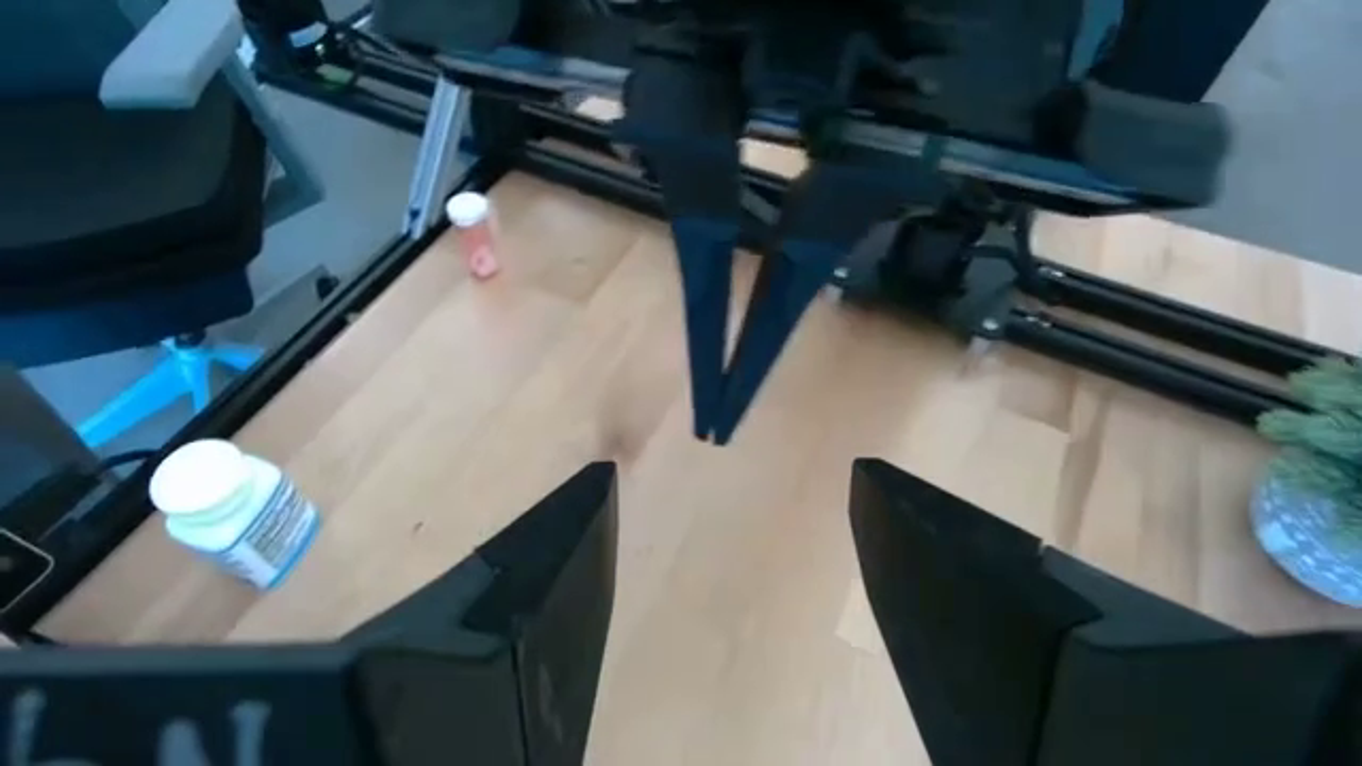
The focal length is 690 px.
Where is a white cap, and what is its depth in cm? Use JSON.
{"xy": [201, 475], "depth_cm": 32.1}
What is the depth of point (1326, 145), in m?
1.757
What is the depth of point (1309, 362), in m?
0.448
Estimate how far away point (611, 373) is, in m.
0.461
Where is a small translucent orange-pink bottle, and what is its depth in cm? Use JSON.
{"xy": [464, 209], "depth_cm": 46.9}
